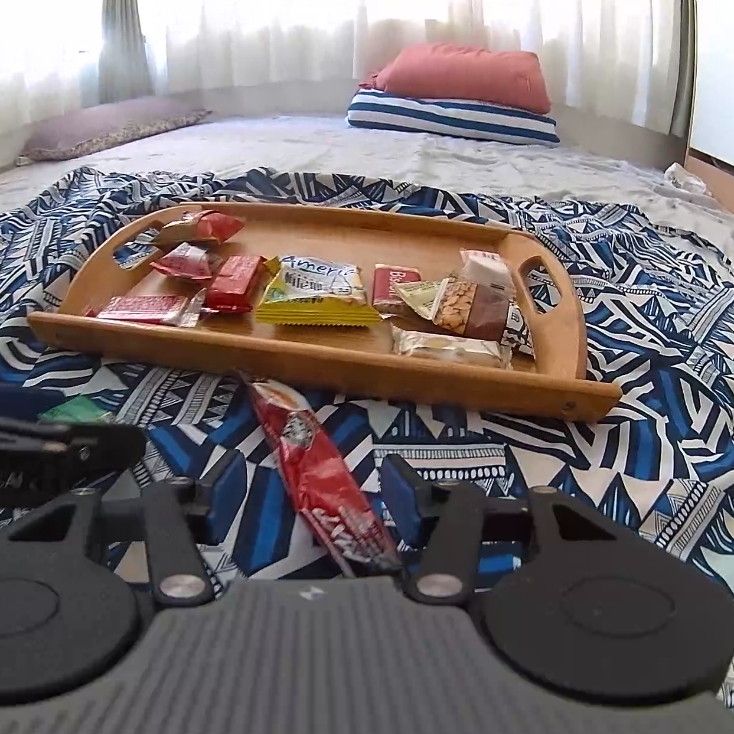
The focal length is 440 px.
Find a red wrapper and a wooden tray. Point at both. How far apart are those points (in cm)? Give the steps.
Red wrapper: pixel (231, 290), depth ≈ 28.7 cm
Wooden tray: pixel (349, 359), depth ≈ 22.6 cm
Offset in the image plane ≈ 8.5 cm
Depth offset = 28.7 − 22.6 = 6.1 cm
Total distance = √(offset in the image plane² + depth offset²) = √(8.5² + 6.1²) = 10.5 cm
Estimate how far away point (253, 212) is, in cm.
43.9
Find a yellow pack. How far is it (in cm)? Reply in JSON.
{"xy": [310, 290], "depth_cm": 28.6}
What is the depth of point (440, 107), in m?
1.090
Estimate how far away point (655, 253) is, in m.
0.432
